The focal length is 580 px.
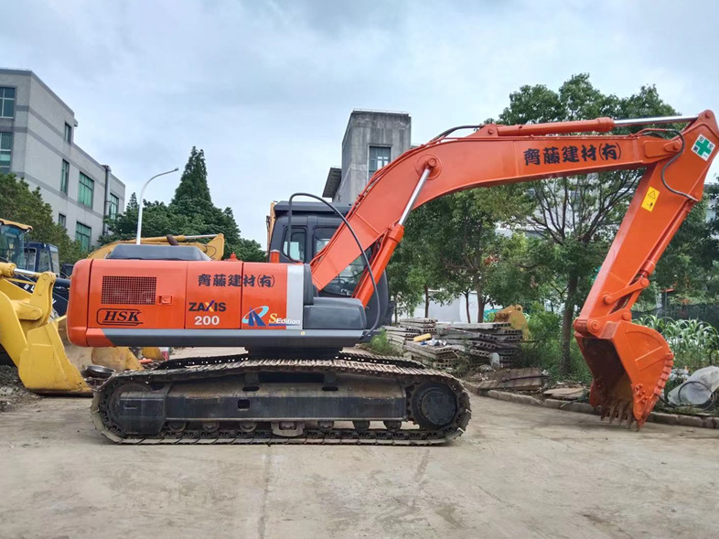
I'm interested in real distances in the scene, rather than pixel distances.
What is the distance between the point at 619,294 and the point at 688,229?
12.4 ft

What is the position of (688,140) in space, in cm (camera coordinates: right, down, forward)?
(436, -171, 768)

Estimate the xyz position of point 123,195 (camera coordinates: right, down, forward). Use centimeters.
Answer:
(-2096, -657, 5124)

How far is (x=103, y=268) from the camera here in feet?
20.0

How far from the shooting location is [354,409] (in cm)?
634

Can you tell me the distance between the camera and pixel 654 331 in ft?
23.9

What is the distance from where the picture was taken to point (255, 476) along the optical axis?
4894 millimetres

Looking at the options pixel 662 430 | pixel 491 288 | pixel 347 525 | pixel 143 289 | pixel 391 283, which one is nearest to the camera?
pixel 347 525

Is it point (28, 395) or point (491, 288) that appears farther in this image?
point (491, 288)

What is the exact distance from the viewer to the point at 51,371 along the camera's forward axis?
8.53 m

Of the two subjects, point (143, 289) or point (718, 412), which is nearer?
point (143, 289)

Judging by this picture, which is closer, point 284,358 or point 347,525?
point 347,525

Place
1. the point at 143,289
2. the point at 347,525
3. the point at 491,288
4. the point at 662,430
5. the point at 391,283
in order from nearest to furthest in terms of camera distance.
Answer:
1. the point at 347,525
2. the point at 143,289
3. the point at 662,430
4. the point at 491,288
5. the point at 391,283

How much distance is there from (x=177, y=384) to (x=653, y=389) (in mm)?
5656

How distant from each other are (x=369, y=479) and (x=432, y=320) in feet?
47.2

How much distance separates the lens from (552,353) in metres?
12.7

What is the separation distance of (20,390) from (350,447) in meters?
5.90

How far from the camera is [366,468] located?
5.27 meters

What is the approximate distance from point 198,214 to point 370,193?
1379 inches

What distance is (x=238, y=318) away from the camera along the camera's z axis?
19.9ft

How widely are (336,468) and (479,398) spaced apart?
5.97m

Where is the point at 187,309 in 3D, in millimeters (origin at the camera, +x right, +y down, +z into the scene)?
(-1811, 423, 6066)

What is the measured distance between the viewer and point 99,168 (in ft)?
146
